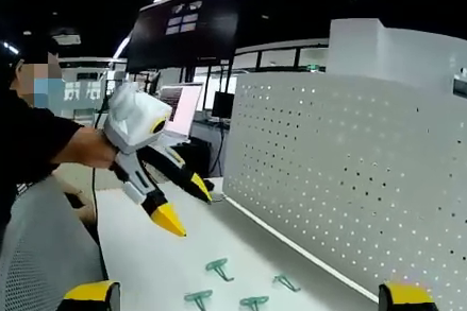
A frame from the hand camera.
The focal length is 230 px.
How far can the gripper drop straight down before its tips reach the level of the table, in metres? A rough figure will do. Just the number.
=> 0.19
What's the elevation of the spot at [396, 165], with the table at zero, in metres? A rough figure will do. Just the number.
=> 0.24
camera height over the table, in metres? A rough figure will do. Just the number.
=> 0.28
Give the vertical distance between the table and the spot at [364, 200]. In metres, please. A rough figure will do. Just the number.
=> 0.17
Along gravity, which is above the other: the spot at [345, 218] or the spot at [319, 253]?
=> spot at [345, 218]
